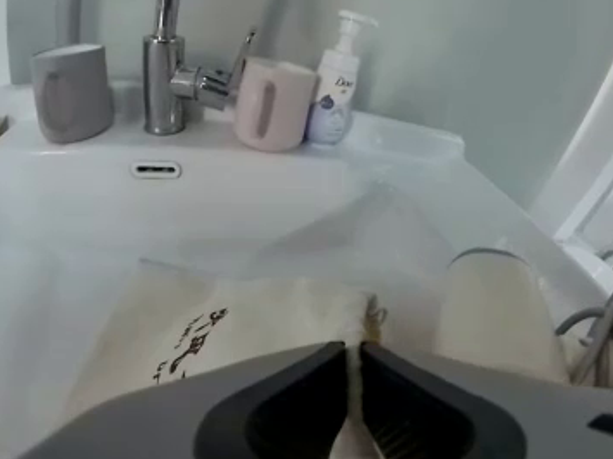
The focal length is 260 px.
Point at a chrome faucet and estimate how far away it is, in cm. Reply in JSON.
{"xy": [171, 83], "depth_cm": 22.8}
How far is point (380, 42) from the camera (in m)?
0.448
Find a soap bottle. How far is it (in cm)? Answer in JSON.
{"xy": [328, 125], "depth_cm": 32.2}
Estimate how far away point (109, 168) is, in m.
0.218
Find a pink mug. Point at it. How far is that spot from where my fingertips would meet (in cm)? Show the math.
Where the fingertips would meet: at (364, 337), depth ~ 11.0 cm
Pink mug: at (278, 90), depth ~ 24.2 cm
Ahead = object depth - fingertip depth = 24.2 - 11.0 = 13.2 cm
Right of the fingertips ~ -7.6 cm
Down from the fingertips ~ -18.2 cm
Straight-line distance = sqrt(ahead**2 + right**2 + down**2) = sqrt(13.2**2 + (-7.6)**2 + (-18.2)**2) = 23.7 cm
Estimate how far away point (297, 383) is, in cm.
7.2
